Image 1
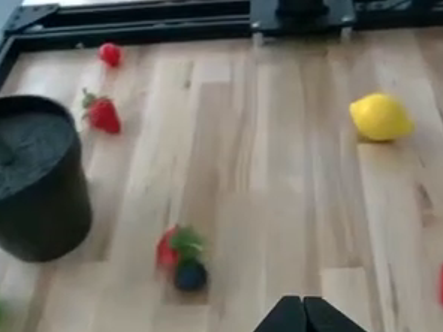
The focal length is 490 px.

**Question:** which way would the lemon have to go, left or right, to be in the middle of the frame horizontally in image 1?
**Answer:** Left

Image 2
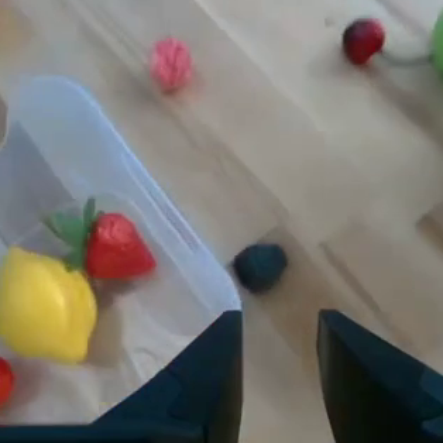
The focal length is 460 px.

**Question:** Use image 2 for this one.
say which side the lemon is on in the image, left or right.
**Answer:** Left

